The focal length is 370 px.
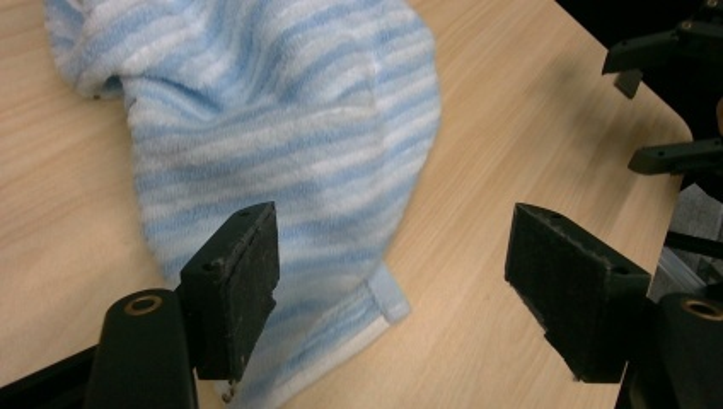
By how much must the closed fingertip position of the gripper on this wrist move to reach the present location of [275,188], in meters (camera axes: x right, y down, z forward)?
(-0.045, -0.013, 0.039)

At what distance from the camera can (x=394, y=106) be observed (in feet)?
0.64

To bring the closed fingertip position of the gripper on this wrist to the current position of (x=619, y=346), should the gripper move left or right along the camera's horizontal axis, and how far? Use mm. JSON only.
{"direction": "right", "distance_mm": 38}

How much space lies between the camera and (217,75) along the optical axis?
0.17 metres

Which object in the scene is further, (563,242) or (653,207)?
(653,207)

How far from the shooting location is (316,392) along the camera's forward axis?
0.15 metres

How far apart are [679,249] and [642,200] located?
1277 millimetres

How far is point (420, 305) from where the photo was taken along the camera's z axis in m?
0.19

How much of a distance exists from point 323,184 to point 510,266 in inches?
3.25

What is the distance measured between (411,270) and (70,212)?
0.15 metres

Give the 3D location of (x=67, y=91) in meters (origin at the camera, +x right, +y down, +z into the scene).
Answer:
(-0.134, -0.052, 0.168)

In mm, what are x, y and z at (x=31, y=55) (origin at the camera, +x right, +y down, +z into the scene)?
(-151, -68, 168)

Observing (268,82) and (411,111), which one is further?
(411,111)

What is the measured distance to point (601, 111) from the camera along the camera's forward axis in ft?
1.02

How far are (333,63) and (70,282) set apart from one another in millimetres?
137

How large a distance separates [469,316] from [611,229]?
0.14m

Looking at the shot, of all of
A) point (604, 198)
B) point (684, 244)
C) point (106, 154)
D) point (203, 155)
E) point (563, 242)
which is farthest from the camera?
point (684, 244)

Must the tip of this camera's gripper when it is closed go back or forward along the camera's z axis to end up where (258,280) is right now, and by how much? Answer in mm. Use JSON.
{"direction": "back", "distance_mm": 29}

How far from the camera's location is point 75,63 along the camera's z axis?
14.3 cm

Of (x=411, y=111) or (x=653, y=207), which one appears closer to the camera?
(x=411, y=111)

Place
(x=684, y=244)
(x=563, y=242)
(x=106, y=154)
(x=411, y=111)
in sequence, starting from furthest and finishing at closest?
(x=684, y=244) → (x=411, y=111) → (x=106, y=154) → (x=563, y=242)

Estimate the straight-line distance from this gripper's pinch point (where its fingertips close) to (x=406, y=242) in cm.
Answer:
8.7

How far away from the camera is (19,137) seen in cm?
15.4

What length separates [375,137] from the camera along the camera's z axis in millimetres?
171

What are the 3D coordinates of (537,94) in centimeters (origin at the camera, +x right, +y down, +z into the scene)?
(14.0, -8.6, 28.9)

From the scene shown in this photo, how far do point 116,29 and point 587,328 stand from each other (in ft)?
0.58

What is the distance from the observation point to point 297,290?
0.15 meters
